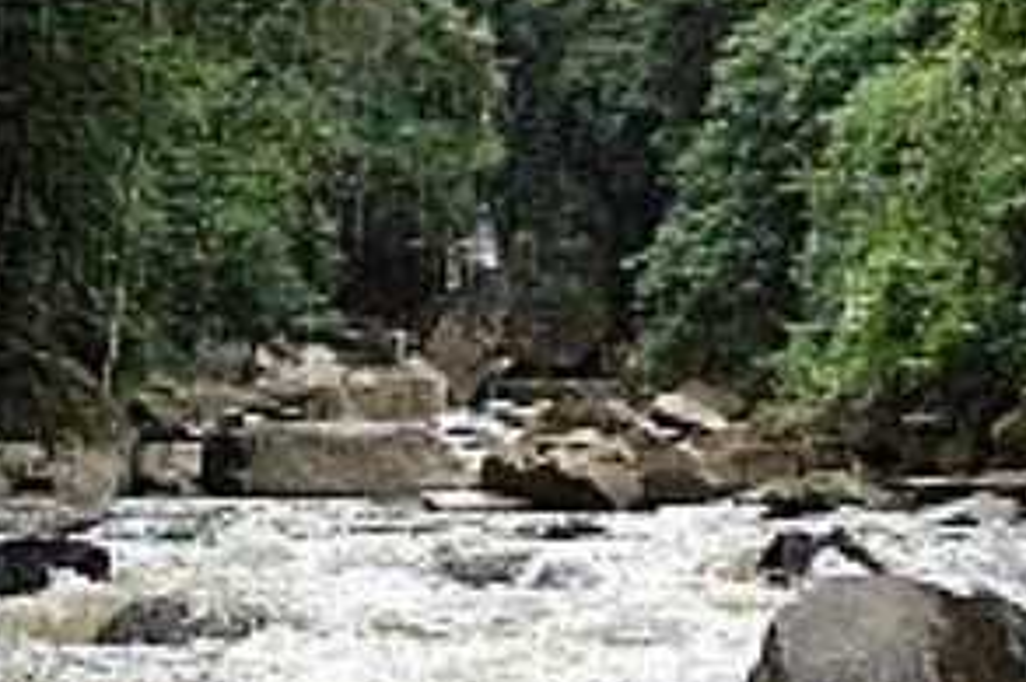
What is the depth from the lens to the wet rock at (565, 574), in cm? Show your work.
Edges: (522, 576), (601, 576)
Actual size across the line of sight ≈ 33.2 cm
Size in pixels = 601 - 522 = 79 px
Focal length ≈ 2180 px
Depth = focal length * actual size / size in pixels = 2180 * 33.2 / 79 = 916.2 cm
